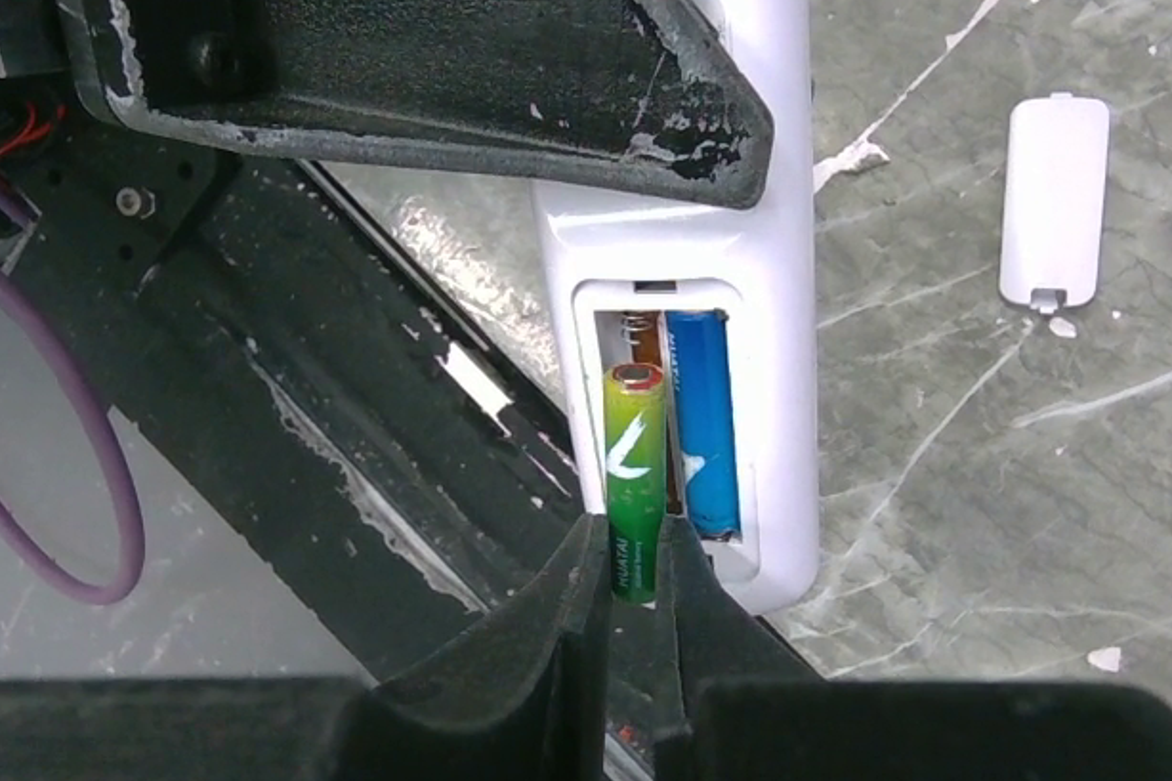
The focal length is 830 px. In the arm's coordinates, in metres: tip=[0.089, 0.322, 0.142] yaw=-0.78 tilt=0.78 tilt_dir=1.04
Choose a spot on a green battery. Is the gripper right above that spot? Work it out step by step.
Green battery: at (632, 382)
Going straight down, the gripper lands at: (745, 437)
Offset right in the image ≈ 0.004 m
Offset up in the image ≈ 0.028 m
Image right, in the arm's axes = (cos(yaw), sin(yaw)) = (cos(-0.78), sin(-0.78)) = (0.711, -0.703)
Image up, in the arm's axes = (-sin(yaw), cos(yaw)) = (0.703, 0.711)
Move = offset right · image right + offset up · image up = 0.004 · (0.711, -0.703) + 0.028 · (0.703, 0.711) = (0.023, 0.017) m
New position = tip + move = (0.089, 0.322) + (0.023, 0.017) = (0.112, 0.339) m
Distance to move = √(0.023² + 0.017²) = 0.029 m
Lined up (within 0.02 m)? 0.029 ≥ 0.02, so no
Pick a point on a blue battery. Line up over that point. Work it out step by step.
Blue battery: at (701, 363)
Going straight down, the gripper lands at: (745, 437)
Offset right in the image ≈ 0.014 m, after correcting for the viewing angle (in raw pixels, the point is left of the landing spot)
Offset up in the image ≈ 0.030 m
Image right, in the arm's axes = (cos(yaw), sin(yaw)) = (cos(-0.78), sin(-0.78)) = (0.711, -0.703)
Image up, in the arm's axes = (-sin(yaw), cos(yaw)) = (0.703, 0.711)
Move = offset right · image right + offset up · image up = 0.014 · (0.711, -0.703) + 0.030 · (0.703, 0.711) = (0.031, 0.011) m
New position = tip + move = (0.089, 0.322) + (0.031, 0.011) = (0.120, 0.333) m
Distance to move = √(0.031² + 0.011²) = 0.033 m
Lined up to begin with (within 0.02 m)? 0.033 ≥ 0.02, so no
